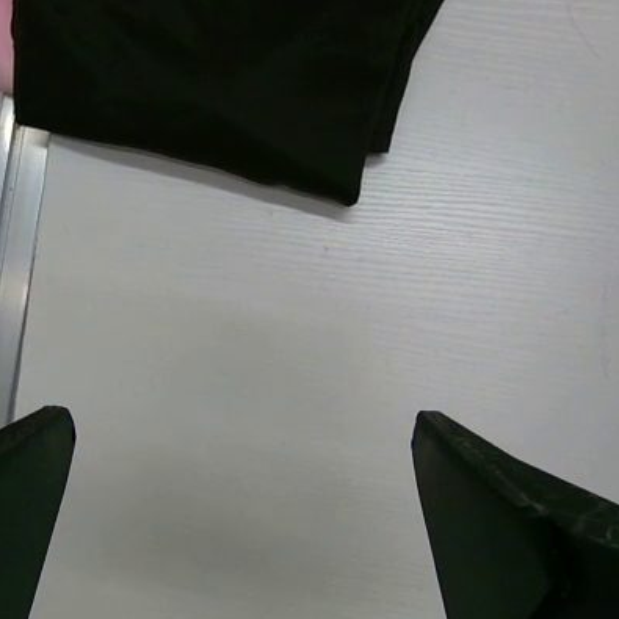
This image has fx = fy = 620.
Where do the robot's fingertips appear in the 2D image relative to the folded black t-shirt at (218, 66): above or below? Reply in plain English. The robot's fingertips appear below the folded black t-shirt at (218, 66) in the 2D image.
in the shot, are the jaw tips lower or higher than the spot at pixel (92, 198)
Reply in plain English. The jaw tips are lower in the shot.
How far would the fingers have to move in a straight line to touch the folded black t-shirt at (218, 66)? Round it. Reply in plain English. approx 27 cm
